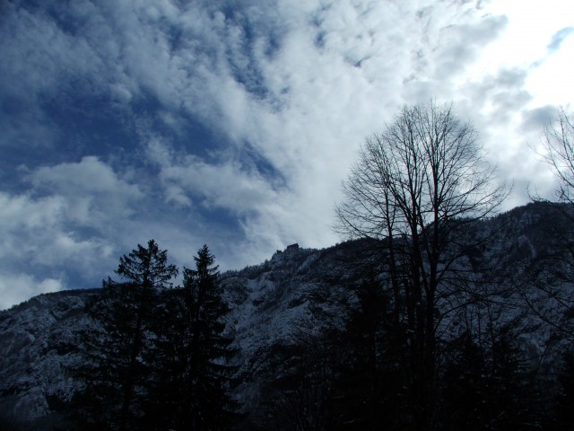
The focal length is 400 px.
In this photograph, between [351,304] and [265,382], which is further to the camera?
[265,382]

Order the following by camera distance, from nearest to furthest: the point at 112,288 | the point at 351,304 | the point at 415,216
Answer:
the point at 415,216
the point at 351,304
the point at 112,288

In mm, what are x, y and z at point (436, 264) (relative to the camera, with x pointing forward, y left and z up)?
(8977, -3343, -1094)

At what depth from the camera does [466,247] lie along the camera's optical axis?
364 inches

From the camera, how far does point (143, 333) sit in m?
18.2

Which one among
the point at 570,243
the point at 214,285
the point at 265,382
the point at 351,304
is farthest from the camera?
the point at 265,382

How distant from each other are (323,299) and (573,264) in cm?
611

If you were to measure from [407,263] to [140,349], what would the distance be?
13.2m

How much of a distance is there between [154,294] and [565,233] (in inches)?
647

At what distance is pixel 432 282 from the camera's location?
8734mm

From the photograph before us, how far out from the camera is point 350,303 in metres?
11.8

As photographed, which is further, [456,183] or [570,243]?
[456,183]

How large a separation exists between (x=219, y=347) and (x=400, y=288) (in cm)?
1382

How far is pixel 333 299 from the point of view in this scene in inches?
410

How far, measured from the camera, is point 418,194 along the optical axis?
1009 centimetres

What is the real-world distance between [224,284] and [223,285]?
0.84 metres

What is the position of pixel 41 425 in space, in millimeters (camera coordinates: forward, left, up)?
(39125, 23935, -20434)

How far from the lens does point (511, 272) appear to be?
10.4 meters

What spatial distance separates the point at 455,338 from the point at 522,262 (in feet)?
12.3

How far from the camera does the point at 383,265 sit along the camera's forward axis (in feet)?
34.5

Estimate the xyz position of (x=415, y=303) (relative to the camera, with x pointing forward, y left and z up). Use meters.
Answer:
(9.21, -2.96, -2.01)

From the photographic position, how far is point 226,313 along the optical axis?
21969 mm

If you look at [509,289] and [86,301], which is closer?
[509,289]
